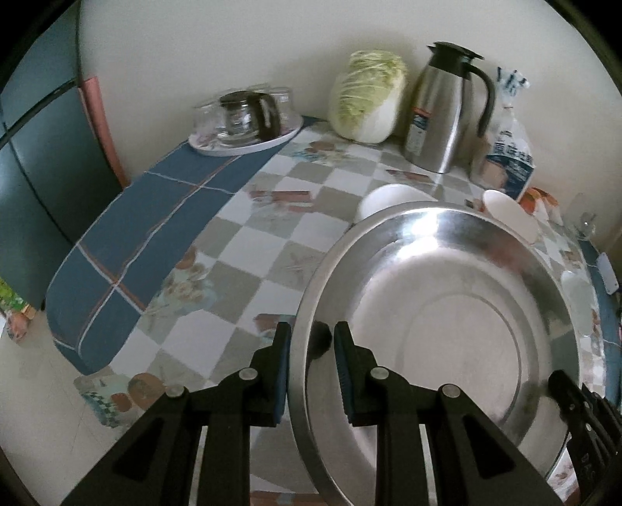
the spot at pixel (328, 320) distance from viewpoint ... 0.12m.
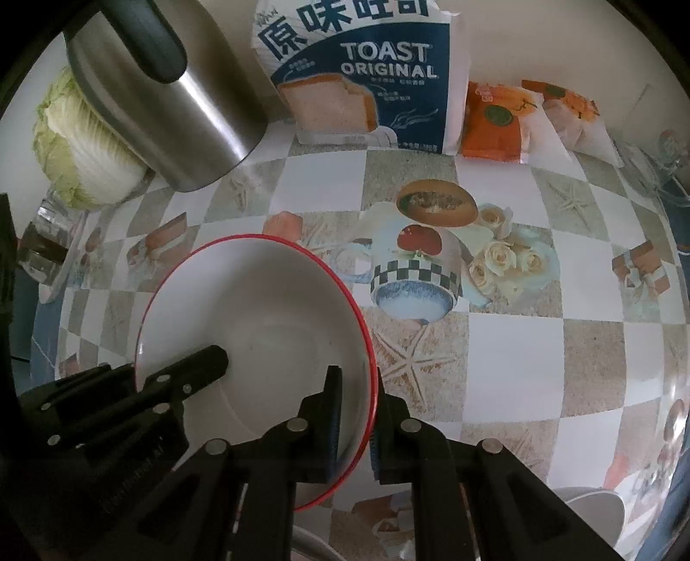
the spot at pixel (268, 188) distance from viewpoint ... 0.19m.
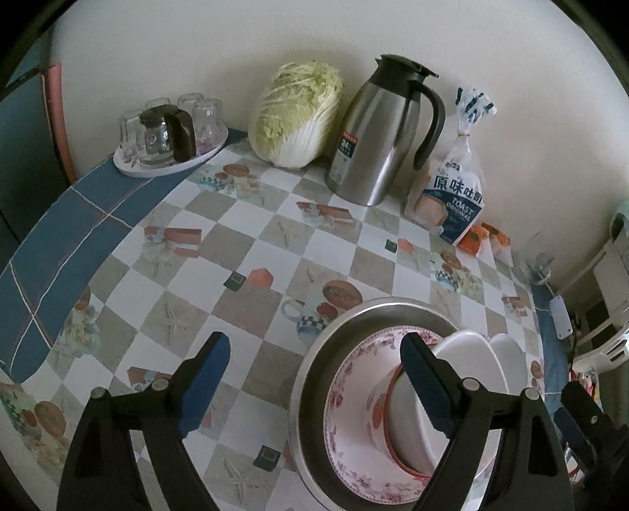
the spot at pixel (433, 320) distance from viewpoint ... 0.24m.
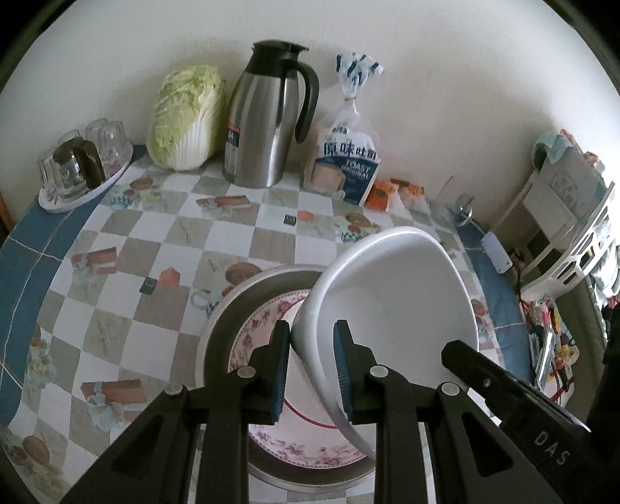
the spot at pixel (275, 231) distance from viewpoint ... 0.37m.
